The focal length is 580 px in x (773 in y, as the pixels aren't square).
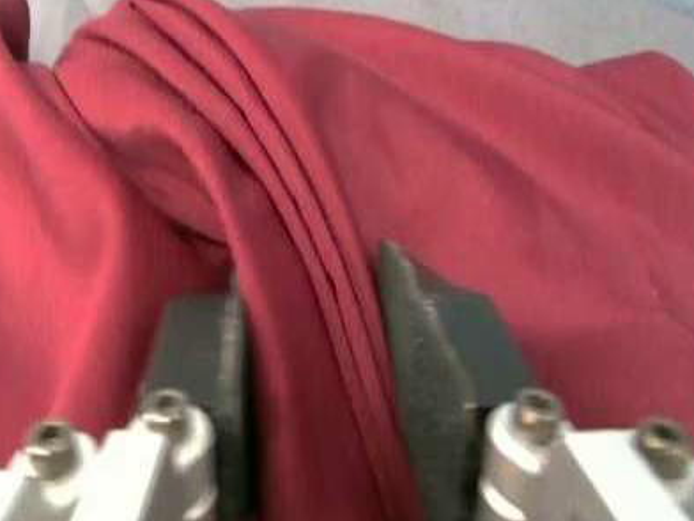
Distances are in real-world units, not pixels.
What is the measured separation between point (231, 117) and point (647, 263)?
0.395 feet

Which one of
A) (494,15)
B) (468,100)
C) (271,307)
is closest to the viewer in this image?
(271,307)

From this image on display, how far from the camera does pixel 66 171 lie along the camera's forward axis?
14.7cm

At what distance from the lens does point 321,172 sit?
0.468 ft

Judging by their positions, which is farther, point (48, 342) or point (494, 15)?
point (494, 15)

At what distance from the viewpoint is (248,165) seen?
0.472 feet

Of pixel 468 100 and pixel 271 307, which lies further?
pixel 468 100

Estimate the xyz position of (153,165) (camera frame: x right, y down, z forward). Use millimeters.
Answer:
(-52, -19, 148)

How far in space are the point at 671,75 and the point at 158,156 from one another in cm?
17.9

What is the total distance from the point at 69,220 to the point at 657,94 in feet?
0.649

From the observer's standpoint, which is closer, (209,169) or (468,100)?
(209,169)

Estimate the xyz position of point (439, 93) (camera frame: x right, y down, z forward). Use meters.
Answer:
(0.028, -0.039, 0.189)

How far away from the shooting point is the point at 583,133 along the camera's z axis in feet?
0.600

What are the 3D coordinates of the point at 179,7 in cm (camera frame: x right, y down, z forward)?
(-4.8, -5.4, 16.2)

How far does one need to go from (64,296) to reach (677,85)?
20.8cm

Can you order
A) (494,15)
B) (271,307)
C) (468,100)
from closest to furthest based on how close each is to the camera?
(271,307) → (468,100) → (494,15)

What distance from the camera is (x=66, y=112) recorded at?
0.157m

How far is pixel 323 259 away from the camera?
13.6cm

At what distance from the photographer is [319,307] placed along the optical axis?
0.442 feet

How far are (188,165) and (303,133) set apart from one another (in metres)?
0.030

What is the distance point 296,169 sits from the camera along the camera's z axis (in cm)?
14.2

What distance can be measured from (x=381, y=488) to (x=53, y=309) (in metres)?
0.089

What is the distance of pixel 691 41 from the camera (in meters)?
0.282
